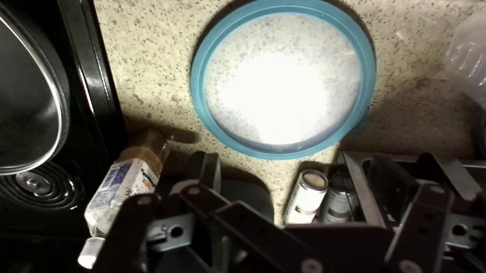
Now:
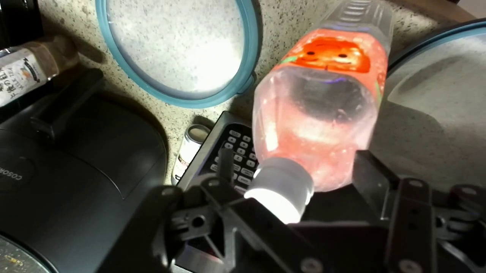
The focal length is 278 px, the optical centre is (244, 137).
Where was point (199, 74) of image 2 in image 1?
[305, 123]
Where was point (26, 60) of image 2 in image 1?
[142, 171]
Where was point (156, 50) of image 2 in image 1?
[256, 114]
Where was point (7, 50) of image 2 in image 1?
[119, 167]
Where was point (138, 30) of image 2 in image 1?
[235, 101]
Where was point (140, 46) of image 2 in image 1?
[238, 115]
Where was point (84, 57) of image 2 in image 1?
[174, 142]
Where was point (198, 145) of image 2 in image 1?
[317, 191]
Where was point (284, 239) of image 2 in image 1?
on the gripper
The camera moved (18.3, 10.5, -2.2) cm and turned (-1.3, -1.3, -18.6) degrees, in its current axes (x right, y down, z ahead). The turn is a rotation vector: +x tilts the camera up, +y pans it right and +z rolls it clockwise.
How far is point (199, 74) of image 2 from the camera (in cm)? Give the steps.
In image 1: (305, 123)
Lens distortion: small
Without the rotation = (305, 123) rotated by (1.3, 1.3, 18.6) degrees = (314, 138)
Parallax in x = 314 - 199 = 115 px
Pixels from centre = 314 - 244 = 70 px
Depth = (focal length × move right - pixels from centre × move ahead) / parallax = (278 × 18.3 - 70 × (-2.2)) / 115 = (5087.4 - (-154)) / 115 = 5241.4 / 115 = 45.6 cm
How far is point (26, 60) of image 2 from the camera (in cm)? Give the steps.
In image 1: (142, 171)
Lens distortion: small
Without the rotation = (142, 171) rotated by (1.3, 1.3, 18.6) degrees = (145, 132)
Parallax in x = 145 - 26 = 119 px
Pixels from centre = 145 - 244 = -99 px
Depth = (focal length × move right - pixels from centre × move ahead) / parallax = (278 × 18.3 - (-99) × (-2.2)) / 119 = (5087.4 - 217.8) / 119 = 4869.6 / 119 = 40.9 cm
